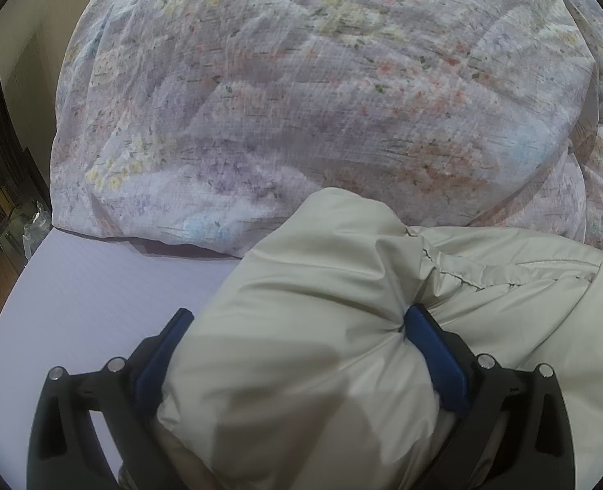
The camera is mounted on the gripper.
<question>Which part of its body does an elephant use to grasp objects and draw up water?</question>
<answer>Its trunk.</answer>
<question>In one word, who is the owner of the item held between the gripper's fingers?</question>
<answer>Unknown.</answer>
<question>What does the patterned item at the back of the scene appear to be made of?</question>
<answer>It appears to be made of soft woven fabric.</answer>
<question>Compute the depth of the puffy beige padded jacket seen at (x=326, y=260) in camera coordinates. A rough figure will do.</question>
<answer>4 inches</answer>
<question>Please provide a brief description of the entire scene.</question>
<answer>A dark gripper with blue pads on its fingers is positioned around a puffy, cream-coloured padded item that resembles a jacket. The item rests on a pale lavender surface, and a bunched fabric with a faded floral print lies behind it.</answer>
